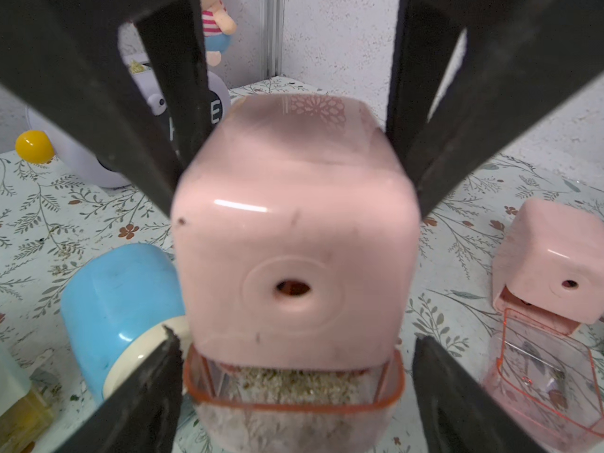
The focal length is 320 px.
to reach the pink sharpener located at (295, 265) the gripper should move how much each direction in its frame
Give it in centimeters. Left 0.1 cm; up 4.6 cm; back 1.4 cm
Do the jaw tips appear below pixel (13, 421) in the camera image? No
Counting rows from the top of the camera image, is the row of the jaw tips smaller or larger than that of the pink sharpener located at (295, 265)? Larger
